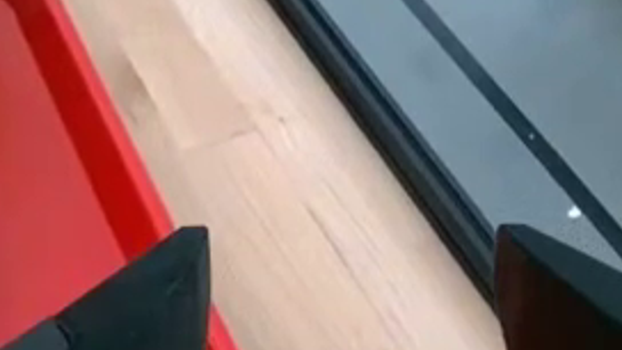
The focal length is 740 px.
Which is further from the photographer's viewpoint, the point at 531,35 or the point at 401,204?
the point at 531,35

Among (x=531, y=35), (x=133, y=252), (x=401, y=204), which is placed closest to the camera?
(x=133, y=252)

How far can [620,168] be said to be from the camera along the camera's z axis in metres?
1.782

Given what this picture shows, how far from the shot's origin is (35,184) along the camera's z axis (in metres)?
0.356

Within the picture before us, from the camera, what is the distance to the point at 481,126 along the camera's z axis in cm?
170.6

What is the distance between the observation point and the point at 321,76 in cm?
46.1

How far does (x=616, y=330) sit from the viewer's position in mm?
75

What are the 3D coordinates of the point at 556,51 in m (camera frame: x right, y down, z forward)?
(0.652, -0.332, 1.973)

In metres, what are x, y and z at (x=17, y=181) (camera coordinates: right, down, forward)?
(-0.143, 0.003, 0.353)

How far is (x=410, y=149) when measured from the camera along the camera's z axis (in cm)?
43.0

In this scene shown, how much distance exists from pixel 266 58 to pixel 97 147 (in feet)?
0.440

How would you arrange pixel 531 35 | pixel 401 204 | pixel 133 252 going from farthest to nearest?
pixel 531 35 → pixel 401 204 → pixel 133 252

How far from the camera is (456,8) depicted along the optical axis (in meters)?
1.947

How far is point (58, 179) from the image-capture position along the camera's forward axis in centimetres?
36.1

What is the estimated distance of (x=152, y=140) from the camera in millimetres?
392

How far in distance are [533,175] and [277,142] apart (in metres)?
1.354

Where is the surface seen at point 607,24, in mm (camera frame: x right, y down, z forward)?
(850, -437, 2129)

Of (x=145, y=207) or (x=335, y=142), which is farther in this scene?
(x=335, y=142)

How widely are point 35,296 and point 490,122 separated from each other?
1509mm

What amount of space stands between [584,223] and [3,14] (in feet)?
4.788

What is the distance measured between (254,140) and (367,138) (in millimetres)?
71

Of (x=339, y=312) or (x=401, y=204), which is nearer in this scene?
(x=339, y=312)

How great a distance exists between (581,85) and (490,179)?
494 mm
